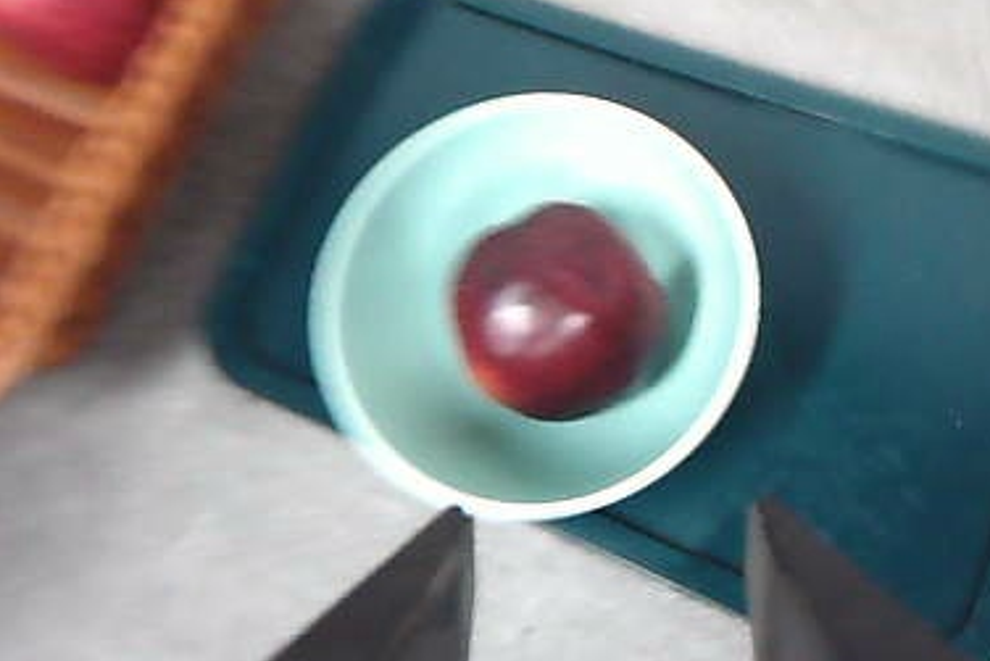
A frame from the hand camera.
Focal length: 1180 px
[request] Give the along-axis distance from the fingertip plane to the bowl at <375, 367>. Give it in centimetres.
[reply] 19.7 cm.
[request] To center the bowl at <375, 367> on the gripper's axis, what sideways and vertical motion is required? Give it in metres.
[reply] Left 0.065 m, then down 0.078 m.
